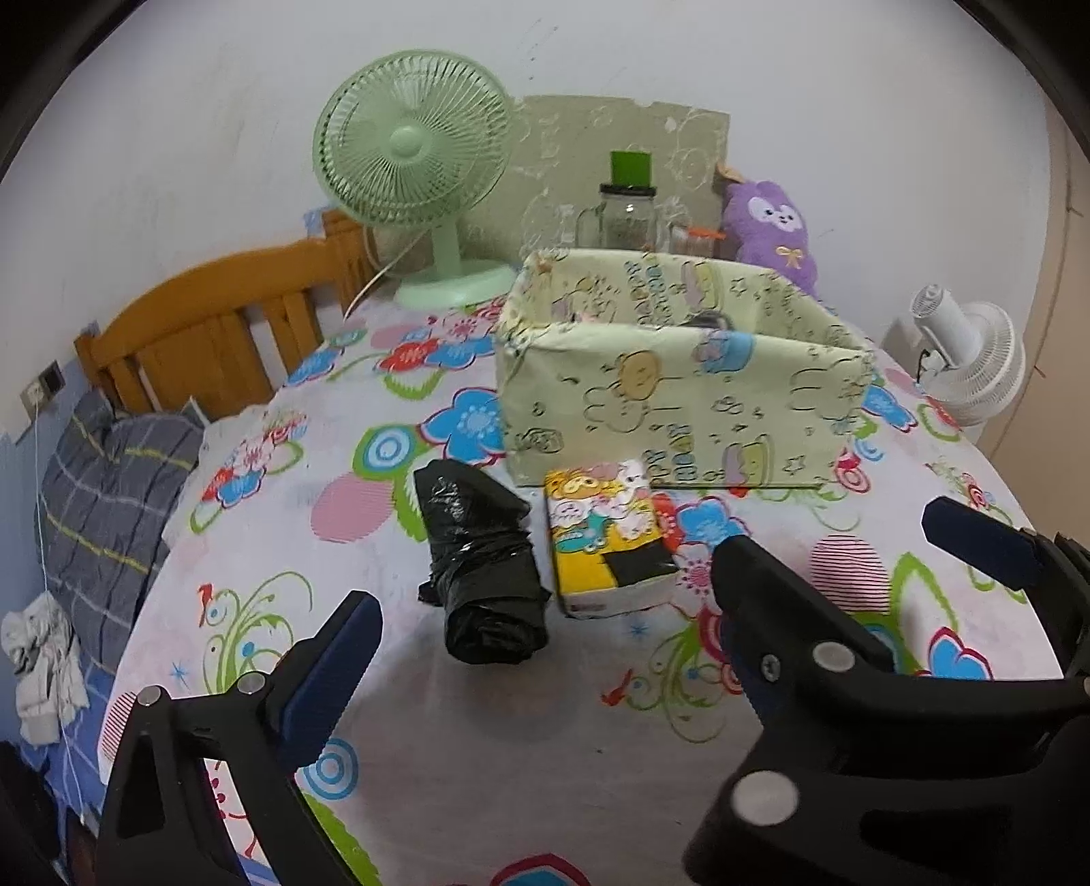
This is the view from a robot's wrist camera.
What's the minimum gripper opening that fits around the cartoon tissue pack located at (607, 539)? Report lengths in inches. Approx. 1.9 inches.
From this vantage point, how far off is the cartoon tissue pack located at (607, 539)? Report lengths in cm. Approx. 17.8 centimetres.
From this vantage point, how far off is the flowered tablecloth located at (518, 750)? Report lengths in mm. Approx. 134 millimetres.
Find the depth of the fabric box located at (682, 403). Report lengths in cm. Approx. 18.6 centimetres.
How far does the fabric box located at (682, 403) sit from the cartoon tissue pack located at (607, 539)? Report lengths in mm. Approx. 72 millimetres.
